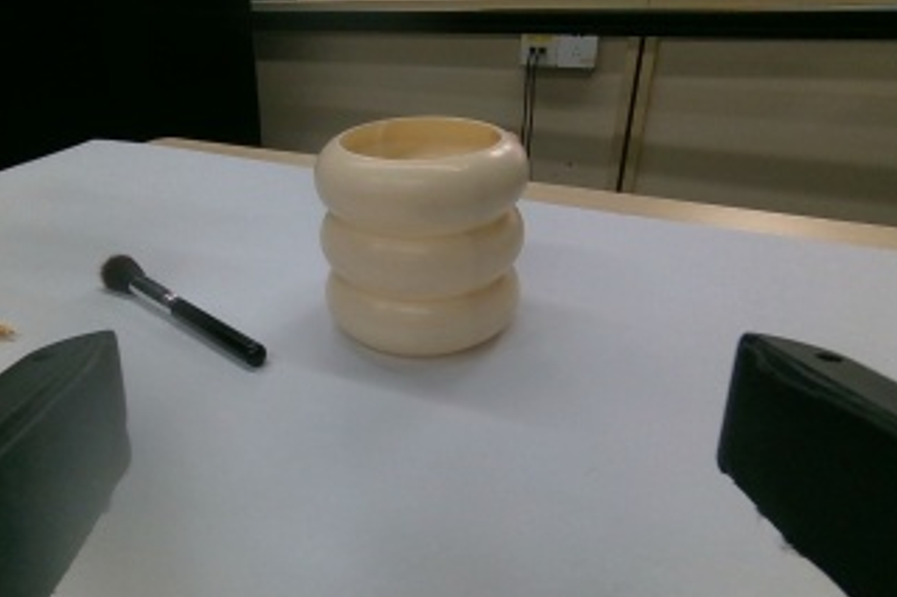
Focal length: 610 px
The true width of the cream ribbed cup near (421,234) is 97 millimeters.
Depth comparison of the cream ribbed cup near (421,234) and the black makeup brush near (183,312): the farther is the black makeup brush.
